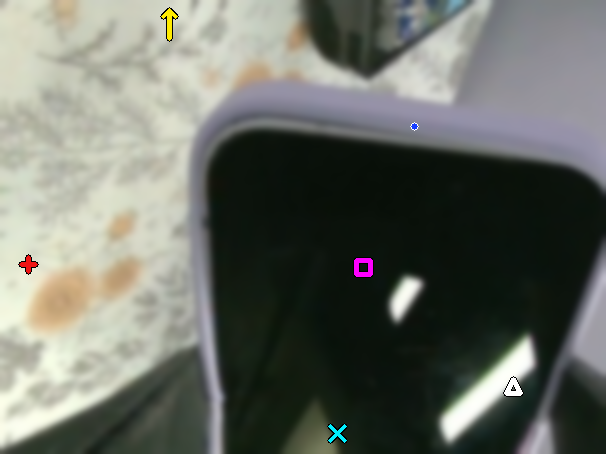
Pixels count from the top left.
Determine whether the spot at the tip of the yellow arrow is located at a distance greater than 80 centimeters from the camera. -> No.
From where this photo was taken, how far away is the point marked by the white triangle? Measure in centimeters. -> 12.8 centimeters.
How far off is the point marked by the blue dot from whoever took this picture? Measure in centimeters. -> 10.4 centimeters.
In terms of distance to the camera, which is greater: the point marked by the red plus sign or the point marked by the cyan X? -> The point marked by the red plus sign.
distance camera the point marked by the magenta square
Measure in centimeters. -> 11.8 centimeters.
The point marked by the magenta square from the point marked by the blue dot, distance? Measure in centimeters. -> 2.8 centimeters.
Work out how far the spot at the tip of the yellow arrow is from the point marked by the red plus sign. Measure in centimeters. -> 15.0 centimeters.
